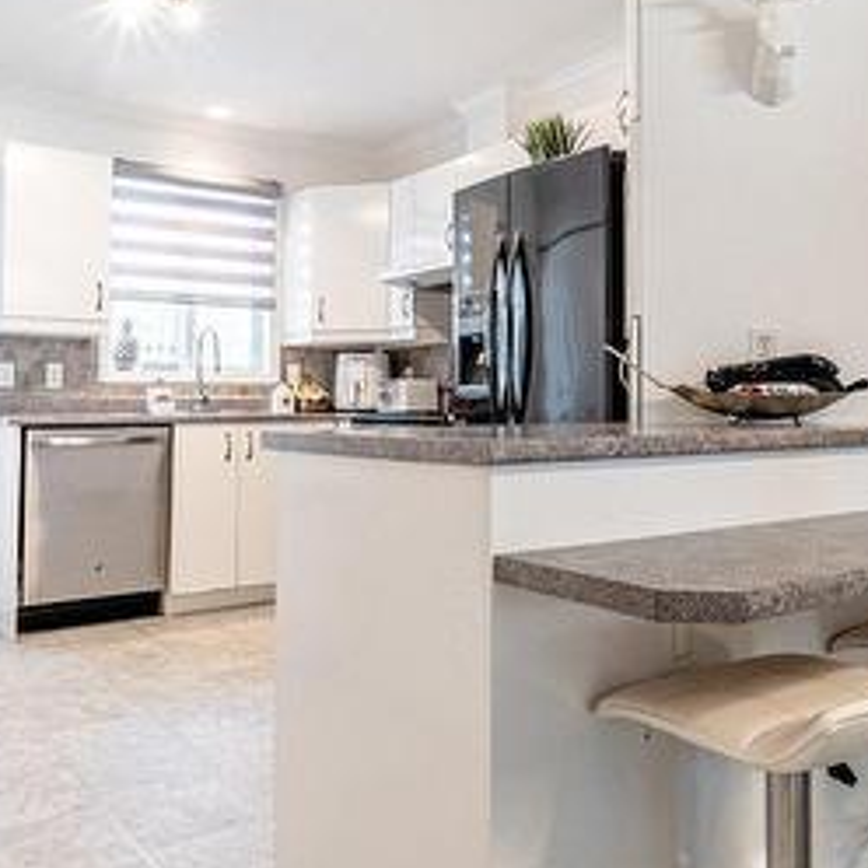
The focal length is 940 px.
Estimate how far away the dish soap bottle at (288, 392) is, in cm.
530.9
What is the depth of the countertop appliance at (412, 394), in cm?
503.9
